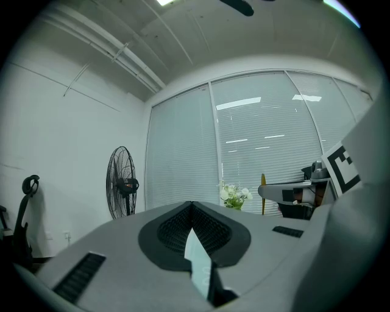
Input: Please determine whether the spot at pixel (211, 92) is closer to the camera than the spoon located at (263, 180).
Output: nope
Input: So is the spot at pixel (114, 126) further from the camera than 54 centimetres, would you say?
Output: yep
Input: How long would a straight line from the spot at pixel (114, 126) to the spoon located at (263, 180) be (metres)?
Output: 1.718 metres
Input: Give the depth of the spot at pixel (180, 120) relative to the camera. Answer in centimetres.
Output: 118.6 centimetres
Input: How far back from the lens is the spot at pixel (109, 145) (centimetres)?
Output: 102.2 centimetres
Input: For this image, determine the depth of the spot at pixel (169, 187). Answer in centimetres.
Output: 108.3 centimetres
